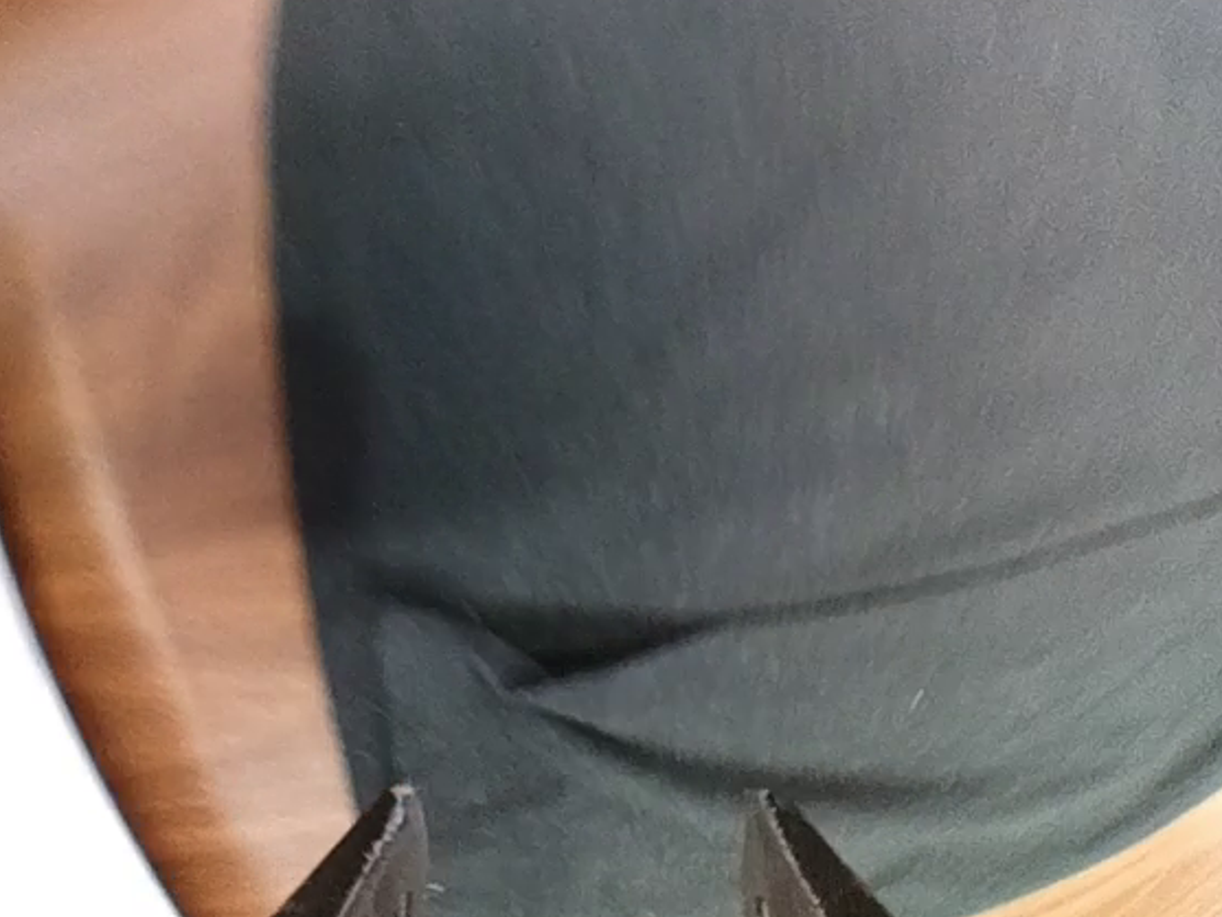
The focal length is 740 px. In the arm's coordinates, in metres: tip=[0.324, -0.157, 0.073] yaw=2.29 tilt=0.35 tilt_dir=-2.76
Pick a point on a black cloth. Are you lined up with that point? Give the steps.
Black cloth: pixel (768, 275)
Where the gripper would land: (545, 652)
Gap right in the picture: about 0.050 m
Gap up in the picture: about 0.084 m
Picture right, in the arm's axes = (cos(yaw), sin(yaw)) = (cos(2.29), sin(2.29)) = (-0.659, 0.752)
Picture up, in the arm's axes = (-sin(yaw), cos(yaw)) = (-0.752, -0.659)
Move = gap right * picture right + gap up * picture up = 0.050 * (-0.659, 0.752) + 0.084 * (-0.752, -0.659) = (-0.096, -0.018) m
New position = tip + move = (0.324, -0.157) + (-0.096, -0.018) = (0.228, -0.175) m
Distance to move = sqrt((-0.096)^2 + (-0.018)^2) = 0.098 m
Lined up (within 0.02 m)? 0.098 >= 0.02, so no
